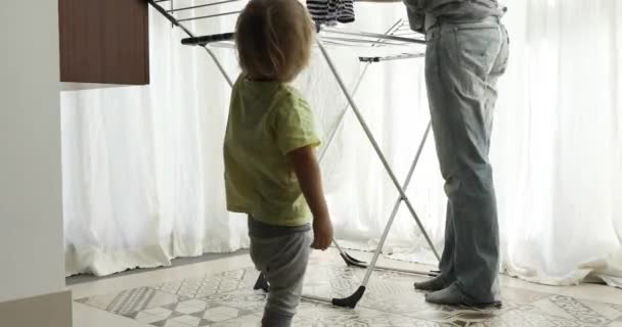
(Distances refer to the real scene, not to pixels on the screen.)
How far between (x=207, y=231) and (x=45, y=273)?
1.35 m

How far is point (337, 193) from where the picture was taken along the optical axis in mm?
3162

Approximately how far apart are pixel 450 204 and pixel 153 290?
0.89m

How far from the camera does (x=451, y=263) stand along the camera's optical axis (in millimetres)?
2059

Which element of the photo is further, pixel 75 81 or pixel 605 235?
pixel 605 235

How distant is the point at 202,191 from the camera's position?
9.18 ft

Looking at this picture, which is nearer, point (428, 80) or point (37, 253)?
point (37, 253)

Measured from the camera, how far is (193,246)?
272cm

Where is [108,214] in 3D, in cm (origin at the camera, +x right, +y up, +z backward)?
(-70, -18, -252)

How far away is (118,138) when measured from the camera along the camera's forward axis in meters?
2.54

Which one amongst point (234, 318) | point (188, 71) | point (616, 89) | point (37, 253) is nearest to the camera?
point (37, 253)

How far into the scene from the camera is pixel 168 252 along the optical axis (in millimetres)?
2676

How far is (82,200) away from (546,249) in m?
1.55

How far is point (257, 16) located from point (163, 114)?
5.07 ft

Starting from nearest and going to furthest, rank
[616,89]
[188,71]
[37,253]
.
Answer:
[37,253], [616,89], [188,71]

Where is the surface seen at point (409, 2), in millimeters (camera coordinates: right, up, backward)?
(264, 431, -1938)

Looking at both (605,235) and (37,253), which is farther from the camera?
(605,235)

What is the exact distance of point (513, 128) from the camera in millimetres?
2498

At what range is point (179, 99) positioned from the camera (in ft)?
9.08

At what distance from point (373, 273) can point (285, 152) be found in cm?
125

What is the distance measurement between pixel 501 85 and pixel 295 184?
1471 millimetres

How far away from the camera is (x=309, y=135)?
1236mm

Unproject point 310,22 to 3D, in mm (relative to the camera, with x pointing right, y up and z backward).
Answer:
(-1, 249, -1280)
